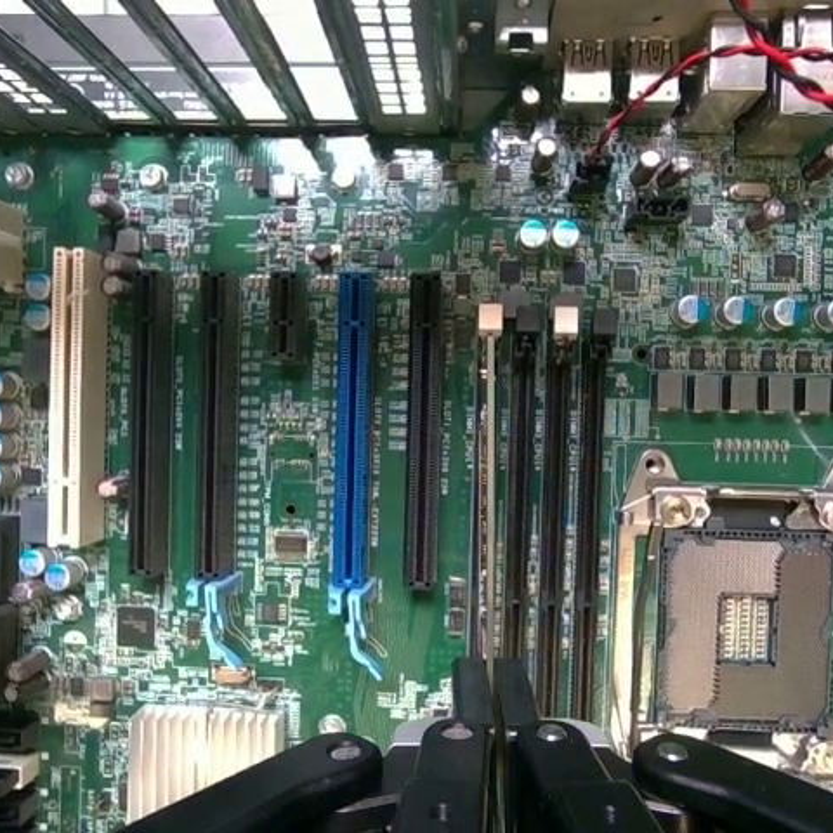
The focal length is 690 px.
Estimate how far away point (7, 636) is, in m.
0.20
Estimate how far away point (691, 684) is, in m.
0.20
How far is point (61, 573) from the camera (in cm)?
20.0
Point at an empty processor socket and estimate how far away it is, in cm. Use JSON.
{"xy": [747, 623], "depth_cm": 19.8}
